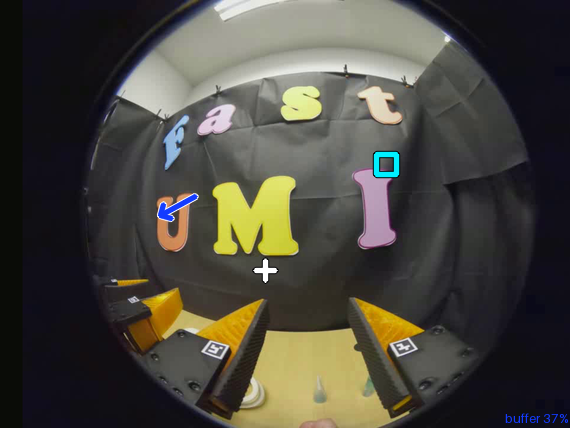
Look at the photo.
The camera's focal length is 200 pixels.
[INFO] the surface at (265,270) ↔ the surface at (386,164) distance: 66.2 cm
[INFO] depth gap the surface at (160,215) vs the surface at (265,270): 24.0 cm
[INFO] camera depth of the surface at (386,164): 63.0 cm
